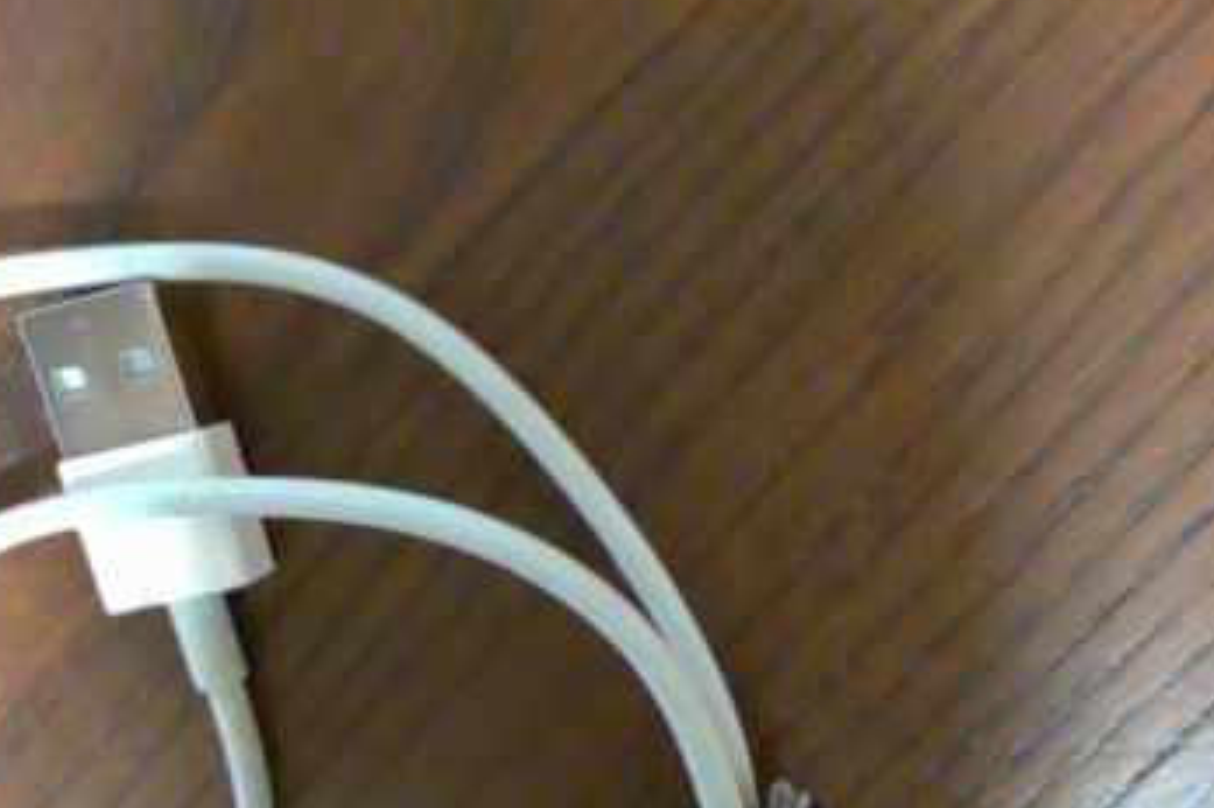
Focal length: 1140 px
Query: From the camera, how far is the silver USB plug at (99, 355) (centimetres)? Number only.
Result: 9.3
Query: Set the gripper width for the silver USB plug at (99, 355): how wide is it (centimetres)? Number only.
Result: 1.2
